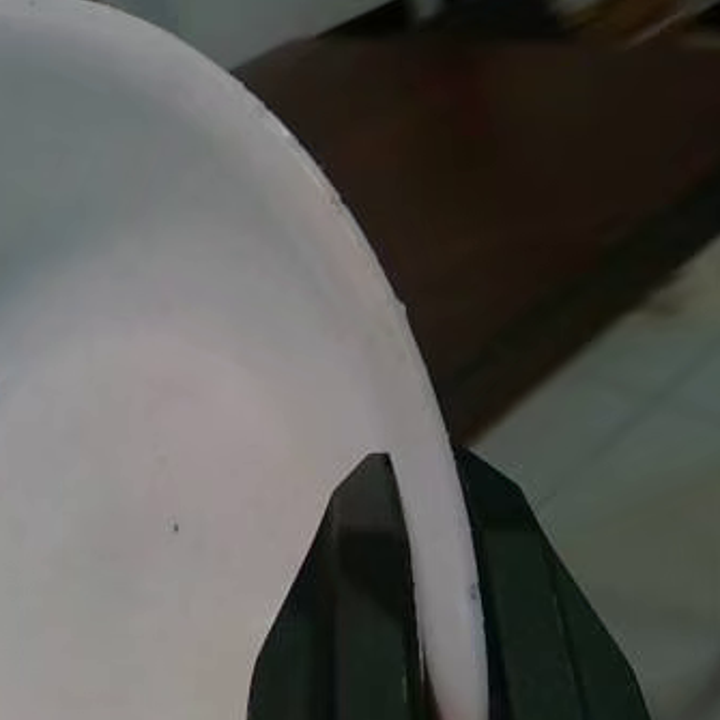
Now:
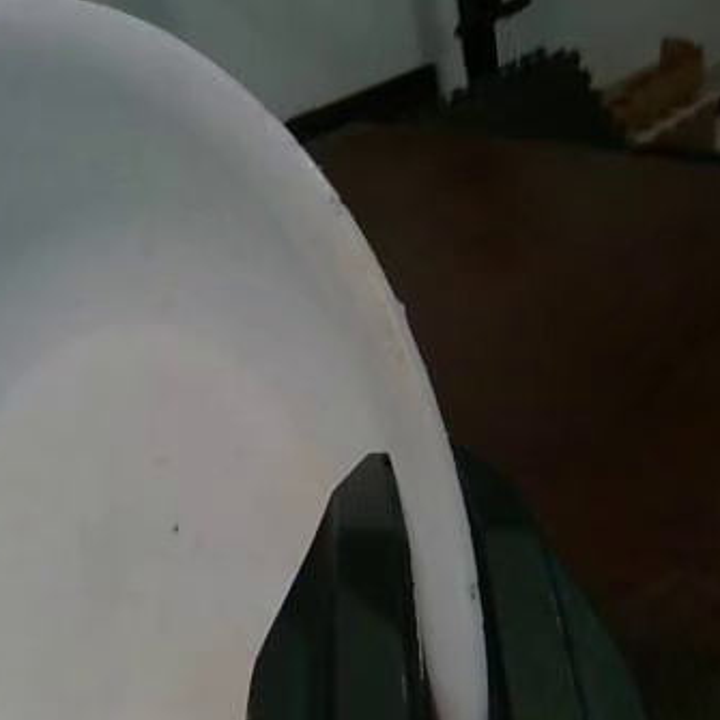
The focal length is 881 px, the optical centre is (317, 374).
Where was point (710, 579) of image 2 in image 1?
[454, 267]
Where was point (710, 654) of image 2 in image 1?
[441, 298]
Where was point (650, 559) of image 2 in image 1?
[424, 263]
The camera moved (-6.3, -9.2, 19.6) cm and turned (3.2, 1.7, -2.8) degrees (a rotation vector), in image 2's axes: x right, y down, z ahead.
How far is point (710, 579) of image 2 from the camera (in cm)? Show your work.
Same point in image 1: (454, 267)
Lens distortion: small
Corrected for the turn = (454, 267) rotated by (-3.2, -1.7, 2.8) degrees = (431, 323)
Disparity in x = 431 - 710 = -279 px
Pixels from centre = 431 - 317 = 114 px
Depth = (focal length × move right - pixels from centre × move ahead) / disparity = (881 × (-6.3) - 114 × 19.6) / (-279) = (-5550.3 - 2234.4) / (-279) = -7784.7 / (-279) = 27.9 cm
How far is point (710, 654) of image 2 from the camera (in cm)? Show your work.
Same point in image 1: (441, 298)
Lens distortion: small
Corrected for the turn = (441, 298) rotated by (-3.2, -1.7, 2.8) degrees = (416, 353)
Disparity in y = 353 - 654 = -301 px
Pixels from centre = 353 - 374 = -21 px
Depth = (focal length × move down - pixels from centre × move ahead) / disparity = (881 × (-9.2) - (-21) × 19.6) / (-301) = (-8105.2 - (-411.6)) / (-301) = -7693.6 / (-301) = 25.6 cm
